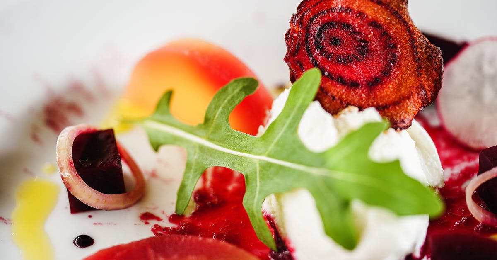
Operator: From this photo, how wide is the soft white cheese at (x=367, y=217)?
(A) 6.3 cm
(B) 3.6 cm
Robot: (B) 3.6 cm
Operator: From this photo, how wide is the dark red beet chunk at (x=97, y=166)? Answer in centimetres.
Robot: 1.0 cm
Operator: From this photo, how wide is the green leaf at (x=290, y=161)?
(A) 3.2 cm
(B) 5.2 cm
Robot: (A) 3.2 cm
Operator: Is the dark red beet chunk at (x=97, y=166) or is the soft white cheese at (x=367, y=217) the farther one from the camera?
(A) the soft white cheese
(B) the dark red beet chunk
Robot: (B) the dark red beet chunk
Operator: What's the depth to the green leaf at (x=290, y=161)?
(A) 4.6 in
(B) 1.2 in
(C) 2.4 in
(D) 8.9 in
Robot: (A) 4.6 in
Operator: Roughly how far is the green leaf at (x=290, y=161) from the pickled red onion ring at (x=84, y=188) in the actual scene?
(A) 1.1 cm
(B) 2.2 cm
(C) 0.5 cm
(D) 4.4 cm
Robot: (D) 4.4 cm
